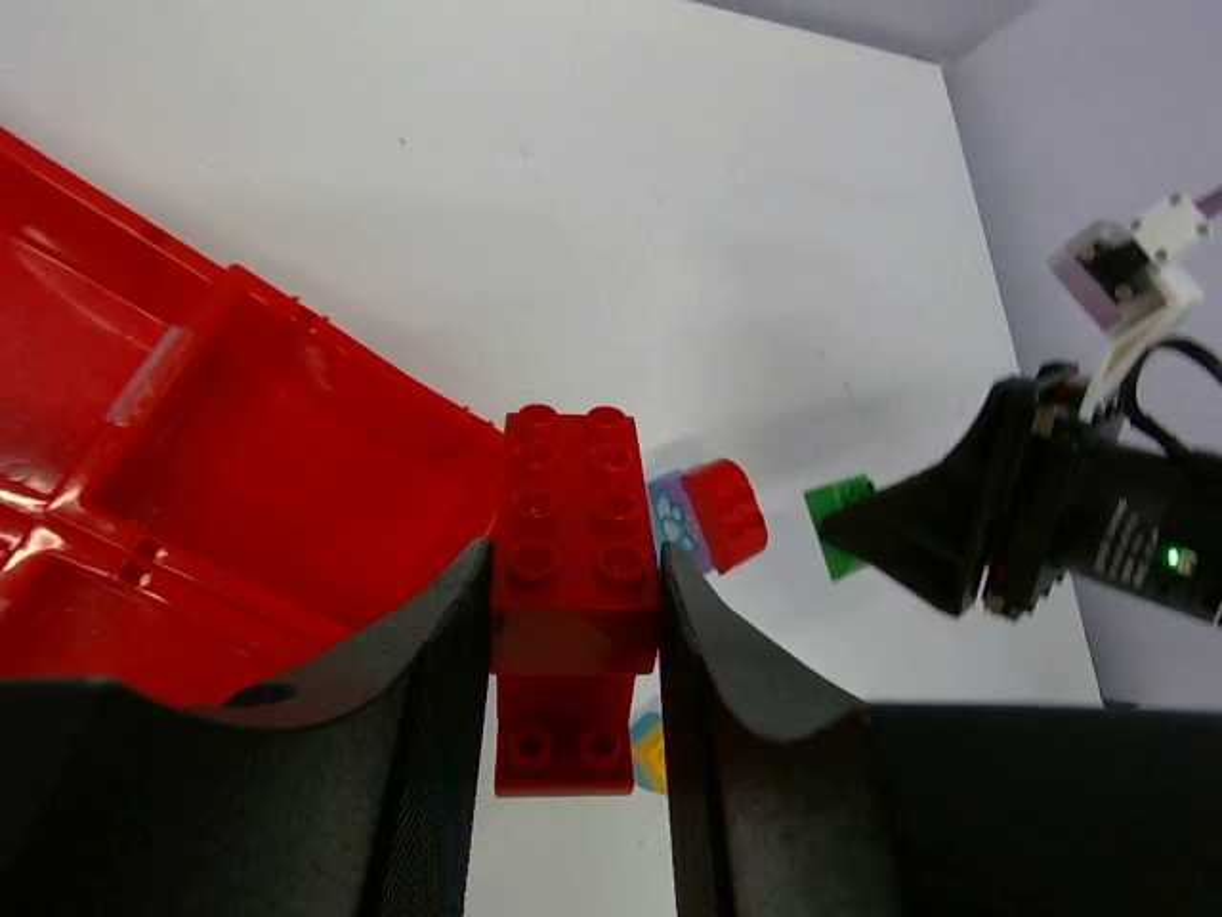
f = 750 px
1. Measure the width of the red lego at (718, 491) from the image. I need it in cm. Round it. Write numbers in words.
Three centimetres.
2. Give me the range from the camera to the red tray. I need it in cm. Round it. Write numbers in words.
Thirty-six centimetres.
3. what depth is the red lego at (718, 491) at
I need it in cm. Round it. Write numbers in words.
Forty-three centimetres.
